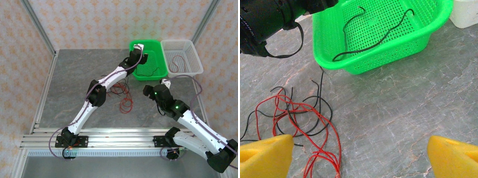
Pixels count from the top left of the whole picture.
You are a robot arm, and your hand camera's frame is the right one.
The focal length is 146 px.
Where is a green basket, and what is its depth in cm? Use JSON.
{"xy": [329, 55], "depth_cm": 32.2}
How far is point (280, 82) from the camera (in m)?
0.46
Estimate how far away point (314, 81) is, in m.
0.39
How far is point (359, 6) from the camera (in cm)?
45.3
